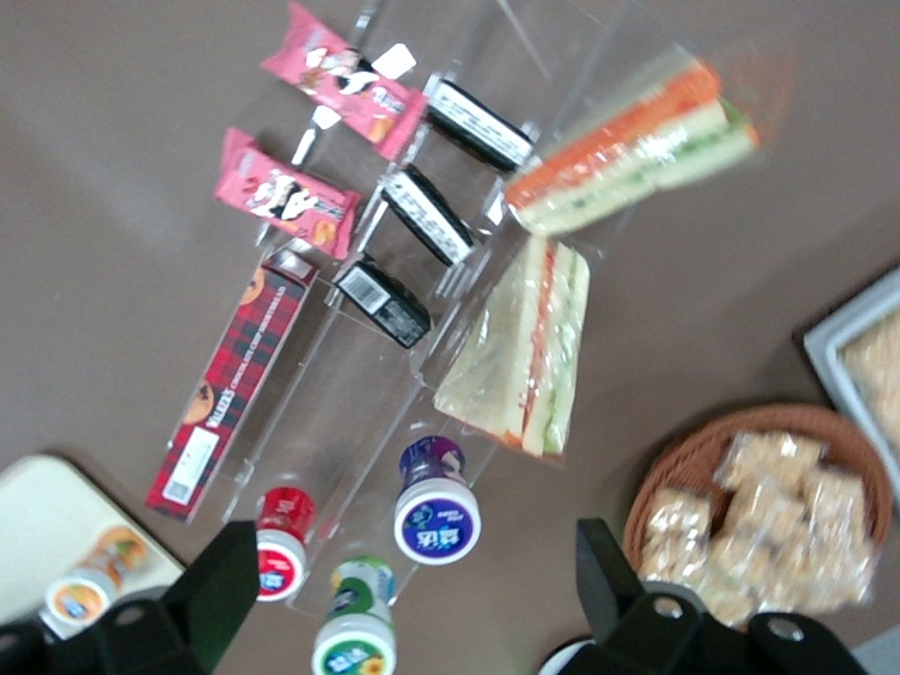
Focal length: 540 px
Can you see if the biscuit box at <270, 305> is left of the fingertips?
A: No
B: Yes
B

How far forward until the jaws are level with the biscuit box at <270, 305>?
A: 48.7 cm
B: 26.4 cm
B

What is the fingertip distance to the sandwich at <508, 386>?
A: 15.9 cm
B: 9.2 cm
A

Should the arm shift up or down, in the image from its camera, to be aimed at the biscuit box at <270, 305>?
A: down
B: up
B

